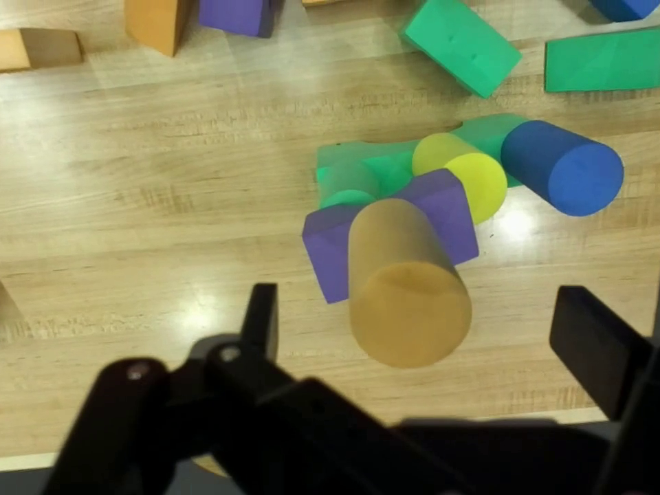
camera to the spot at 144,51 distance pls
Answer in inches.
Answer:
About 14.6 in
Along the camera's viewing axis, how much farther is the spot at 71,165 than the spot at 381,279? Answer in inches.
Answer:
About 9.9 in
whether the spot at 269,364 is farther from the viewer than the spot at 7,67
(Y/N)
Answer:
N
